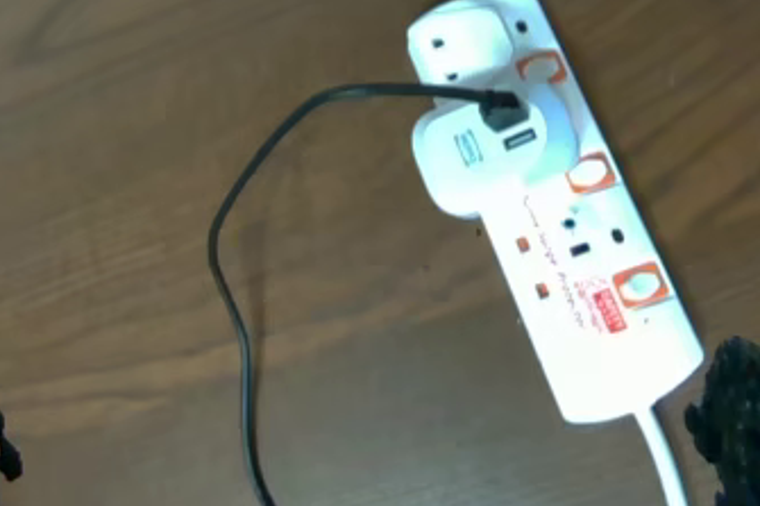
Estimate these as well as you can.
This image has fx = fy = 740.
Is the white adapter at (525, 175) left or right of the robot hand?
right
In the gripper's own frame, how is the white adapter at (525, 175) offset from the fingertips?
Right 9.5 cm / down 6.7 cm / forward 21.8 cm.
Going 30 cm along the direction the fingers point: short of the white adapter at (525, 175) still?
No.
